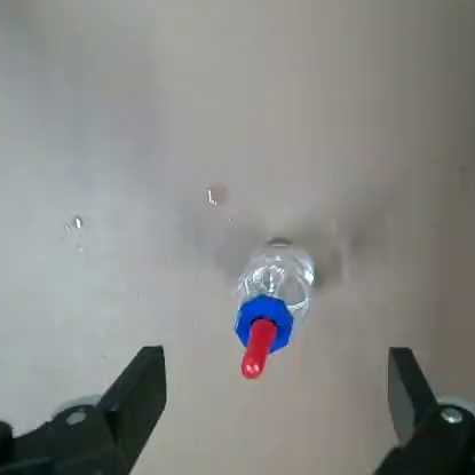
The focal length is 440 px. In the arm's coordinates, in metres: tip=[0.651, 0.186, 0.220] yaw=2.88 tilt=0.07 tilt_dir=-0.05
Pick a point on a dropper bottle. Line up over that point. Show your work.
Dropper bottle: pixel (270, 290)
Going straight down, the gripper lands at: (311, 235)
Error right in the image ≈ -0.023 m
Error up in the image ≈ -0.020 m
Image right, in the arm's axes = (cos(yaw), sin(yaw)) = (cos(2.88), sin(2.88)) = (-0.966, 0.259)
Image up, in the arm's axes = (-sin(yaw), cos(yaw)) = (-0.259, -0.966)
Move = error right · image right + error up · image up = -0.023 · (-0.966, 0.259) + (-0.020) · (-0.259, -0.966) = (0.027, 0.013) m
Goal = tip + move = (0.651, 0.186) + (0.027, 0.013) = (0.678, 0.199) m
Distance to move = √(0.027² + 0.013²) = 0.030 m
Lined up already (within 0.02 m)? 0.030 ≥ 0.02, so no
